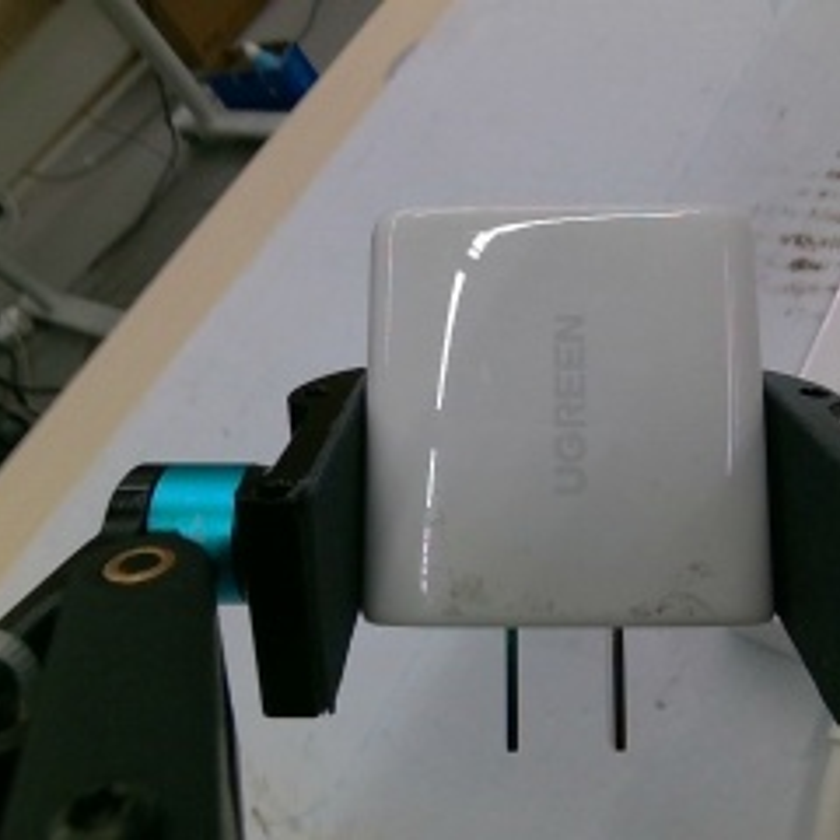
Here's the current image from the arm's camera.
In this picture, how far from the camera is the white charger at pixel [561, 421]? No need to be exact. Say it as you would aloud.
Eight centimetres.
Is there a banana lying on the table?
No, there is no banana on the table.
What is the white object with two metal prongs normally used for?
Charging electronic devices
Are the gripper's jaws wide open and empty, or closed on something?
Closed on something
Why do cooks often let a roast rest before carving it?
Resting helps the meat keep more of its juices when it is cut.
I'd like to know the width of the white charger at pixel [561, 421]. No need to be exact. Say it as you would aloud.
Four centimetres.
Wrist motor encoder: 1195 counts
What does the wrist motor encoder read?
The wrist motor encoder reads 1195 counts.
